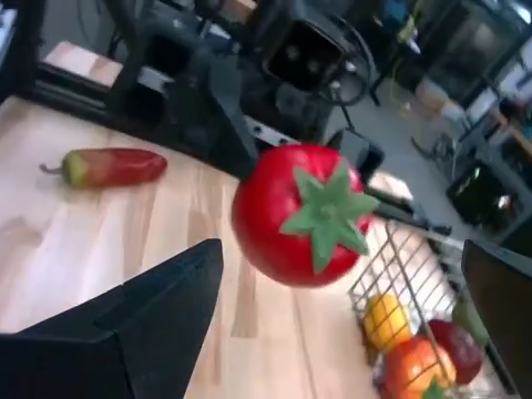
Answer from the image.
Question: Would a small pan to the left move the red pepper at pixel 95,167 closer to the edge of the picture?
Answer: no

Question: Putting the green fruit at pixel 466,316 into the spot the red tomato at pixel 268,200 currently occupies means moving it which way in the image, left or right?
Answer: left

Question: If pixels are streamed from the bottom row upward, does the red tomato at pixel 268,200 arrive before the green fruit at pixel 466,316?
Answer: no

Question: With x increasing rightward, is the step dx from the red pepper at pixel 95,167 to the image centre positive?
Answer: yes

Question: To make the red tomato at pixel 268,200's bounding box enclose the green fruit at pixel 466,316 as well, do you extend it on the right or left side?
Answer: right

